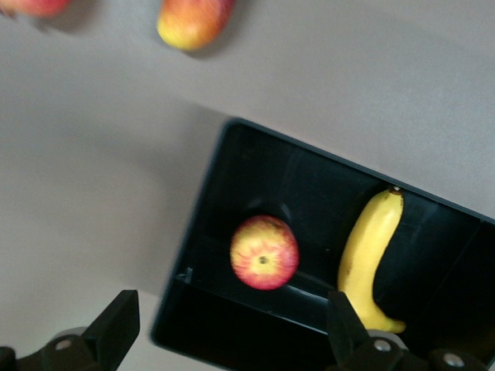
> In the camera view, which way is the banana from the apple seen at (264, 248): left or right?
right
> In the camera frame, which vertical direction should the end effector take to avoid the banana: down or up?
down
> Is the box seen at (444, 281) offset to the right relative to the end effector?
yes
